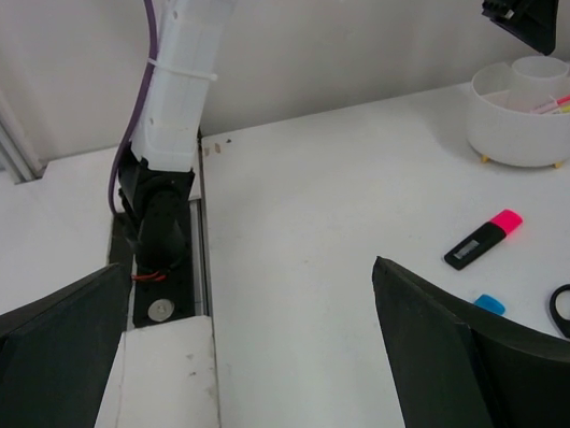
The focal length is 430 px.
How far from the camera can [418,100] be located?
29.23 inches

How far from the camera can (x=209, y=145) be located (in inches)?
28.52

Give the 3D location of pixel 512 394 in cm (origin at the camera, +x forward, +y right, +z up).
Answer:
(6.7, 3.5, -2.8)

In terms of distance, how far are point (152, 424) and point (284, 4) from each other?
60.4 centimetres

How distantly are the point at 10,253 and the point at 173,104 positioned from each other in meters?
0.37

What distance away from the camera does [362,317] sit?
442 mm

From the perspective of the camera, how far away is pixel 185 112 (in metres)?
0.42

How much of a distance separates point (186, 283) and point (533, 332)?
448 millimetres

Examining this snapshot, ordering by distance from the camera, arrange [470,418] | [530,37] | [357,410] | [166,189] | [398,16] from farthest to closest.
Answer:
1. [398,16]
2. [530,37]
3. [166,189]
4. [357,410]
5. [470,418]

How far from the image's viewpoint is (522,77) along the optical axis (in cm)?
53.2

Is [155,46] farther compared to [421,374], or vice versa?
[155,46]

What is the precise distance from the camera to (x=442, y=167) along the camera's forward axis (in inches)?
23.80

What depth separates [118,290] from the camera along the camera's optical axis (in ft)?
0.45

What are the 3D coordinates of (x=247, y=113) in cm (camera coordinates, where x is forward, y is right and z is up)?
(77.2, -6.8, 18.3)

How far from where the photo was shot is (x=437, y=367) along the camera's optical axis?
0.10m

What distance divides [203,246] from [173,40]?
0.863 feet

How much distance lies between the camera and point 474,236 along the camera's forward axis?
1.602 ft

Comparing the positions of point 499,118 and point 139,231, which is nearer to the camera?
point 139,231

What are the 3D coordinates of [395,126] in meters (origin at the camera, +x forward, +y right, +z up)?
(0.693, 0.177, 0.141)

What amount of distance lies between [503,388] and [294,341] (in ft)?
1.23

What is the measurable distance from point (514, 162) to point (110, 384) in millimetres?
549

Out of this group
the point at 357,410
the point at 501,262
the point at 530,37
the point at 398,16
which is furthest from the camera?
the point at 398,16
